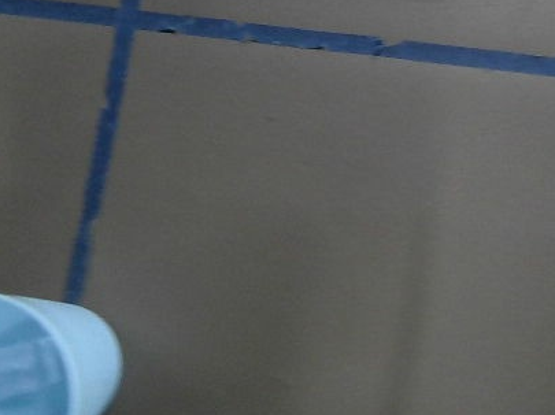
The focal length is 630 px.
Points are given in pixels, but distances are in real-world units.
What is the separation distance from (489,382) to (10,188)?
0.25 metres

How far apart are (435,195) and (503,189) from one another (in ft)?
0.11

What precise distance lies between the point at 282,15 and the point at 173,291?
0.475 feet

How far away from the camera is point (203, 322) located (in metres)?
0.30

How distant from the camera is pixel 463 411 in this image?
0.29 m

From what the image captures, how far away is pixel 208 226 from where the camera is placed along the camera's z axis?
306 millimetres

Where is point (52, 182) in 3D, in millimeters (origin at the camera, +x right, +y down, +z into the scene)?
(-109, -12, 312)

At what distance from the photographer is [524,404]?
0.958 feet

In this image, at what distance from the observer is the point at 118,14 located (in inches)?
12.45

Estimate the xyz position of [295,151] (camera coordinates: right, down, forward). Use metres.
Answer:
(0.009, -0.027, 0.306)

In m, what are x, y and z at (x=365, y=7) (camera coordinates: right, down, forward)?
(0.044, -0.100, 0.309)

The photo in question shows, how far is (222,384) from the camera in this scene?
11.82 inches

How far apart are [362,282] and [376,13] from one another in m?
0.13

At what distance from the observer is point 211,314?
0.994ft

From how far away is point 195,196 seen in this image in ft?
1.01

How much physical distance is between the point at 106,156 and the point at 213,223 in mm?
62

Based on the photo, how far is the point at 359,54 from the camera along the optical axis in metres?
0.31

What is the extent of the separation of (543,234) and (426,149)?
2.68 inches
